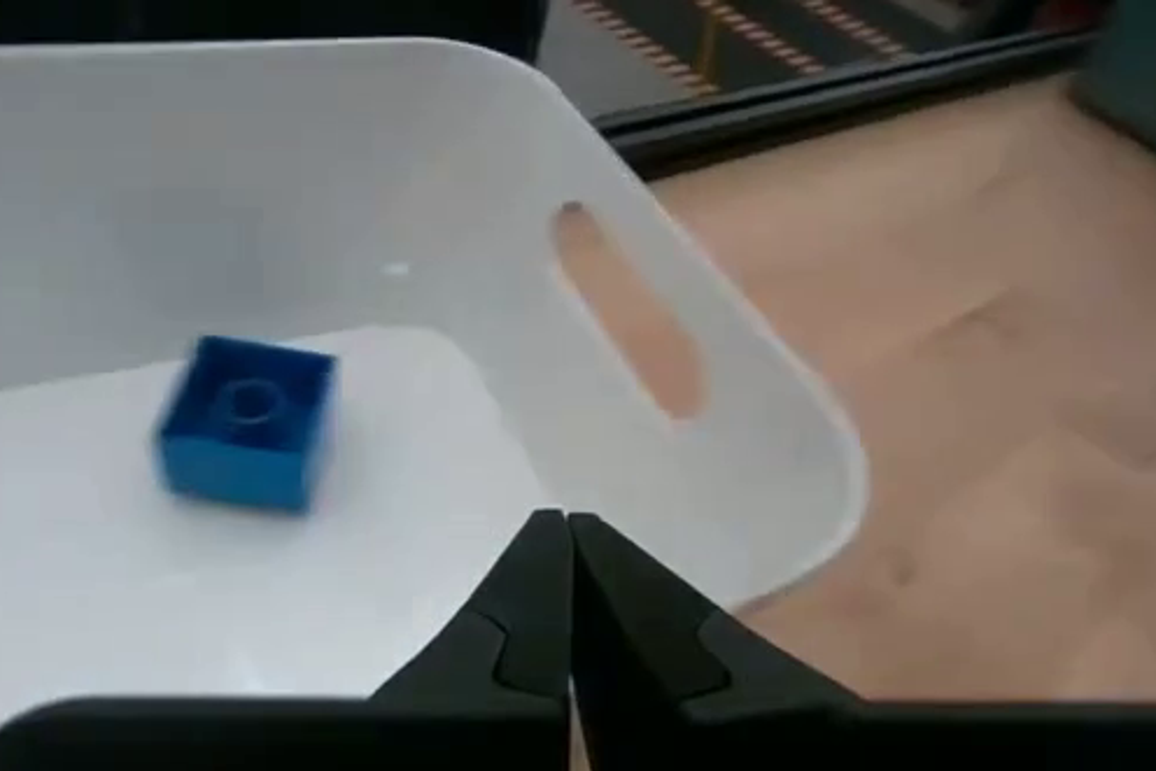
Quick one: in the image, is the blue block at 241,434 right of the white tray at 33,210 or left of it? Right
Moving the white tray at 33,210 toward the blue block at 241,434: up or down, as seen in the picture? Down
Check this for me: is the blue block at 241,434 wider than 2 cm? Yes
